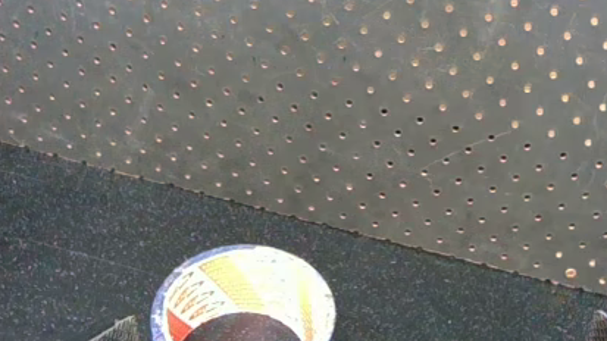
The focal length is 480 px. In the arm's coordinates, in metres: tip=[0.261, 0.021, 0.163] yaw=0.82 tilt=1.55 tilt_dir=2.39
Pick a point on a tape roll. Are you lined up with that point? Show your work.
Tape roll: at (246, 331)
Going straight down, the gripper lands: below the image
Gap right in the image ≈ -0.043 m
Gap up in the image ≈ 0.128 m
Image right, in the arm's axes = (cos(yaw), sin(yaw)) = (cos(0.82), sin(0.82)) = (0.682, 0.731)
Image up, in the arm's axes = (-sin(yaw), cos(yaw)) = (-0.731, 0.682)
Move = gap right × image right + gap up × image up = -0.043 × (0.682, 0.731) + 0.128 × (-0.731, 0.682) = (-0.123, 0.056) m
Target = tip + move = (0.261, 0.021) + (-0.123, 0.056) = (0.138, 0.077) m
Length of the move = √((-0.123)² + 0.056²) = 0.135 m
Lined up (within 0.02 m)? 0.135 ≥ 0.02, so no
